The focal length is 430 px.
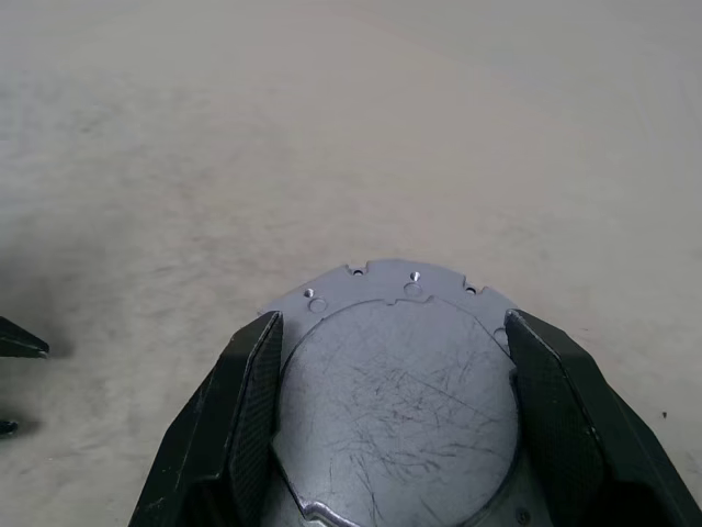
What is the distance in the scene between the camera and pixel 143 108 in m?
0.210

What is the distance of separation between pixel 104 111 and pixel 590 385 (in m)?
0.229

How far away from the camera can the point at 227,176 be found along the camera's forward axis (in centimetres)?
17.4

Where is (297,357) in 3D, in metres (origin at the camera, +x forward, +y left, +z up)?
(0.100, 0.011, -0.022)

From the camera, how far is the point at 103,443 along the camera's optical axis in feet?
0.346

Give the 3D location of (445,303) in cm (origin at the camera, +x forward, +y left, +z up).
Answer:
(10.8, -2.5, -1.0)

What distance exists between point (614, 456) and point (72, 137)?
0.737 ft

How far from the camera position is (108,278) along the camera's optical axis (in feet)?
0.454

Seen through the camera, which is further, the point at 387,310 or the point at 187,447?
the point at 387,310

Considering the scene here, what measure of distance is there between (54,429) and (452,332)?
0.102 metres

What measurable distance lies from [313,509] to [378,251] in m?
0.088

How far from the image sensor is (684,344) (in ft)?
0.418

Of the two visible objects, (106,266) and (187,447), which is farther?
(106,266)

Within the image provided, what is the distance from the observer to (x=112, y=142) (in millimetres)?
191

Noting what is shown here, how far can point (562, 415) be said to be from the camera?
7.4 cm

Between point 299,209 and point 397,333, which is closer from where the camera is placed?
point 397,333

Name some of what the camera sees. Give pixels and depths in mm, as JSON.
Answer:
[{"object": "lid", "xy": [396, 384], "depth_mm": 94}]

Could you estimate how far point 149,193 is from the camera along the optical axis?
0.551 ft
